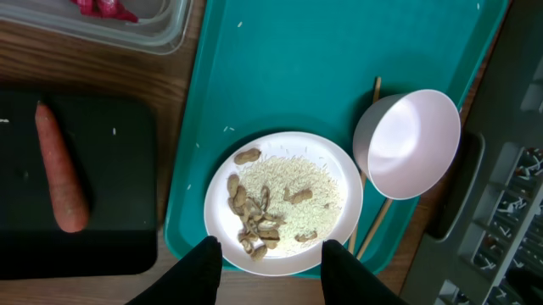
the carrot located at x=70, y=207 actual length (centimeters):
12
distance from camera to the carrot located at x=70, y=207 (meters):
0.26
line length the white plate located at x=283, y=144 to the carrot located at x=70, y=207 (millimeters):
221
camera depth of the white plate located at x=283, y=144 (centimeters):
31
